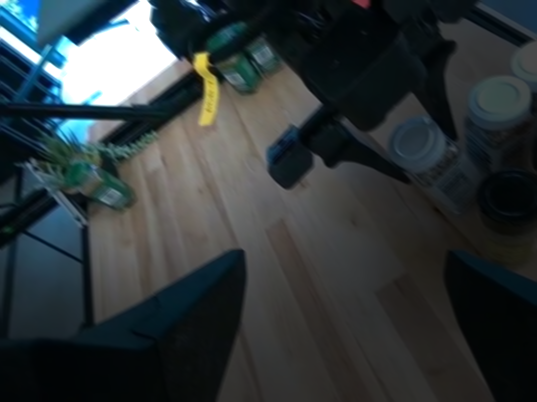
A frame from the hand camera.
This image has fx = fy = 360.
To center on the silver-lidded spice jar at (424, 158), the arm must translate right.
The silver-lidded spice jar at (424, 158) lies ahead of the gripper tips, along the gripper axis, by 176 millimetres.
